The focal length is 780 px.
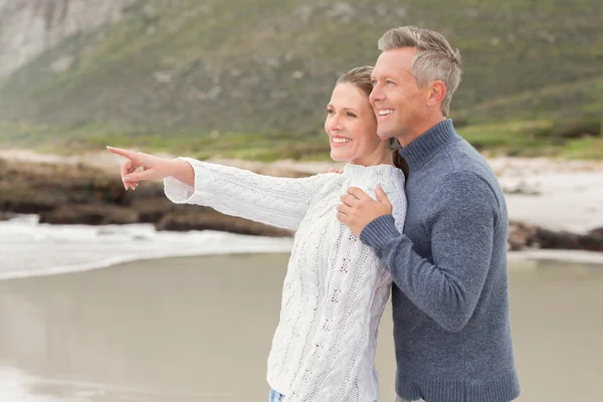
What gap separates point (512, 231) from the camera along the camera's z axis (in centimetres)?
759

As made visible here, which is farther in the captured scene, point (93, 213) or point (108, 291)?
point (93, 213)

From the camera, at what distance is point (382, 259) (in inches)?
45.8

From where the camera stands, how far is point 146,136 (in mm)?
10492

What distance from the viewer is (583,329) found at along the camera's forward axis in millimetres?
4035

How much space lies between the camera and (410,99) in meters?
1.24

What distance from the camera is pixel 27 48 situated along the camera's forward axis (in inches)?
505

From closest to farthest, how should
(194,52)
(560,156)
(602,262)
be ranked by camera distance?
1. (602,262)
2. (560,156)
3. (194,52)

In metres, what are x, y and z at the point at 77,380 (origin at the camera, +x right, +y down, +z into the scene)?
(-0.94, 0.76, 3.30)

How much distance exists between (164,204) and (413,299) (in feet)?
25.0

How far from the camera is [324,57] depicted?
10320 millimetres

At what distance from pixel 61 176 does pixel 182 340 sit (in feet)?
19.7

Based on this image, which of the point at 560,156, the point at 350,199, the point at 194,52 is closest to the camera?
the point at 350,199

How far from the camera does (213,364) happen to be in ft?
11.2

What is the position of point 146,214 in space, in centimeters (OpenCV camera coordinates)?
(-170, 15, 853)

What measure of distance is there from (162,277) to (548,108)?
18.1 feet

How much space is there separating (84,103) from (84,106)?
0.10 meters

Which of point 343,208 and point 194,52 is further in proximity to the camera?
point 194,52

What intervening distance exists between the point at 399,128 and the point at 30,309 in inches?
153

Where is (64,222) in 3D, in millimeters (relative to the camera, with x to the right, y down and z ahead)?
(-2565, 234, 8469)

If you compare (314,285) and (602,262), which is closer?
(314,285)

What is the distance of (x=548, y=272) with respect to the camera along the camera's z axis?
5965 mm

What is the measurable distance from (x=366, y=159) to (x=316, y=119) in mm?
8539
